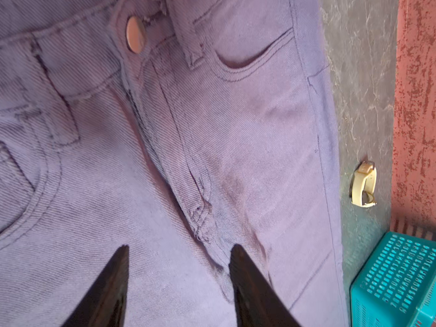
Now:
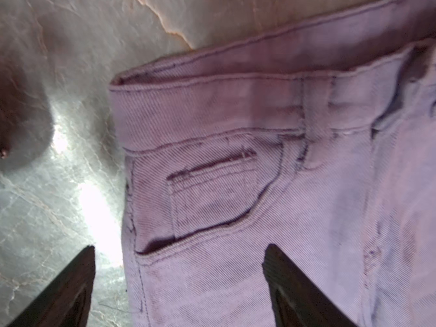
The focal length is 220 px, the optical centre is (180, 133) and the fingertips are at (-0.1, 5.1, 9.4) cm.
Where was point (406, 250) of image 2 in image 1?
[231, 194]
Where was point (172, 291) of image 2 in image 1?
out of view
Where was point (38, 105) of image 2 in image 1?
out of view
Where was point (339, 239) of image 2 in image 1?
[149, 209]
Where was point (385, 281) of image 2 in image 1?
[225, 230]
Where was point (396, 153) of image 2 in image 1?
[169, 109]
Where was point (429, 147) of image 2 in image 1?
[208, 97]
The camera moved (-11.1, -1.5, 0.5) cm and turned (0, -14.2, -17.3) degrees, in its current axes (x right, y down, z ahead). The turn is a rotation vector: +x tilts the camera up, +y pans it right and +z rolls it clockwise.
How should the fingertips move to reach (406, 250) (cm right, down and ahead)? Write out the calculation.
Match in image 1: (231, 194)
Lens distortion: small
Without the rotation = (231, 194) rotated by (0, 14.2, 17.3) degrees = (269, 221)
Shift in x = 269 − 406 = -137 px
Pixels from centre = 269 − 180 = 89 px
Depth = (focal length × move right − pixels from centre × move ahead) / shift = (220 × (-11.1) − 89 × 0.5) / (-137) = (-2442 − 44.5) / (-137) = -2486.5 / (-137) = 18.1 cm
Right of the camera ≈ 18.8 cm
Down from the camera ≈ 9.1 cm
Offset = (right, down, depth) − fingertips = (18.8, 9.1, 18.1) − (-0.1, 5.1, 9.4) = (18.9, 4.0, 8.7) cm
If I closed now, would that point be between the fingertips? no
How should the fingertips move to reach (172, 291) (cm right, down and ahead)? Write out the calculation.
Match in image 1: out of view, so can't triangulate
Depth ≈ 15.1 cm
Right of the camera ≈ -0.6 cm
Down from the camera ≈ 10.2 cm
Offset = (right, down, depth) − fingertips = (-0.6, 10.2, 15.1) − (-0.1, 5.1, 9.4) = (-0.5, 5.1, 5.7) cm
If I closed now, would that point be between the fingertips? no
